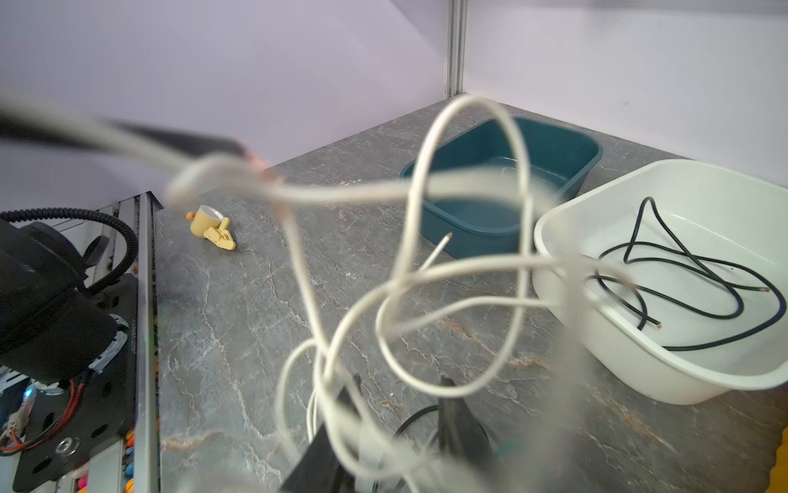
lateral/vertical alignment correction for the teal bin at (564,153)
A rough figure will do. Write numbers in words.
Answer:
Right by twenty-four centimetres; up by one centimetre.
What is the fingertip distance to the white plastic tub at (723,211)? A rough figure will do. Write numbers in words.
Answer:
Forty centimetres.
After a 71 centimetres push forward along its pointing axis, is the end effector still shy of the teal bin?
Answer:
No.
